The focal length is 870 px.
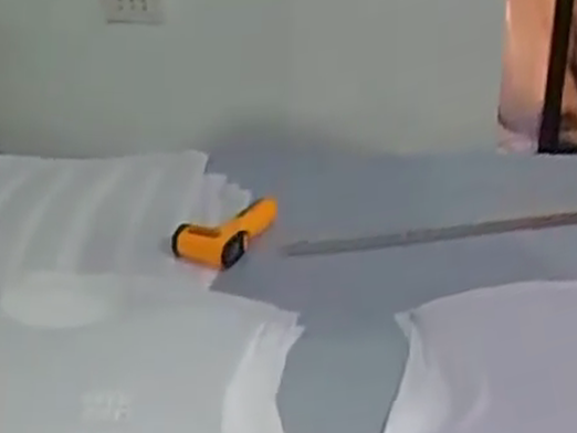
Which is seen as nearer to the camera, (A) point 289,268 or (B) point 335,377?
(B) point 335,377

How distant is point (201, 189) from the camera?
1331mm

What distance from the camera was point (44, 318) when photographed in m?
0.985

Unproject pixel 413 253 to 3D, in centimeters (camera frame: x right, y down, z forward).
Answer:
(15.9, 4.8, 111.6)

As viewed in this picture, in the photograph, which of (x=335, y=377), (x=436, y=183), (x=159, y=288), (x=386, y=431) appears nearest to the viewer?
(x=386, y=431)

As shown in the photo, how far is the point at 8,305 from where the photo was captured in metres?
0.998

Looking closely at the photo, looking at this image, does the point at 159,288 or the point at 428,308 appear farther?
the point at 159,288

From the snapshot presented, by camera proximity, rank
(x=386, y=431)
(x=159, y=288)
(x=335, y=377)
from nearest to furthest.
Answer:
(x=386, y=431), (x=335, y=377), (x=159, y=288)

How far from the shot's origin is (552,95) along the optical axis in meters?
2.609

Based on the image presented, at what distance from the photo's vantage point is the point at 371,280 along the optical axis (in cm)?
107.8

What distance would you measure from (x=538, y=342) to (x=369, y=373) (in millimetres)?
178

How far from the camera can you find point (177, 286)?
1.059 m

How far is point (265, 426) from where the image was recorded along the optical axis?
0.854 meters

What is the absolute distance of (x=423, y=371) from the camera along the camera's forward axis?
2.924 feet

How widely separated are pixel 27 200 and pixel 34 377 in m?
0.476

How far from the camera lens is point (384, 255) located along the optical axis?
111.3 cm

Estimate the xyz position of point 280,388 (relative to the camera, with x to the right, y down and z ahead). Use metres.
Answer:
(-0.009, 0.182, 0.916)

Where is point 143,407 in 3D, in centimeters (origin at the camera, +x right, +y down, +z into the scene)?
(-15.3, 20.1, 90.1)

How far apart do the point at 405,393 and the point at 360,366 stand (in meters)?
0.093

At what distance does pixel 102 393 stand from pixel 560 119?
2096 millimetres

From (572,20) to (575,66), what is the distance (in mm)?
141

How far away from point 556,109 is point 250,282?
1.924 meters
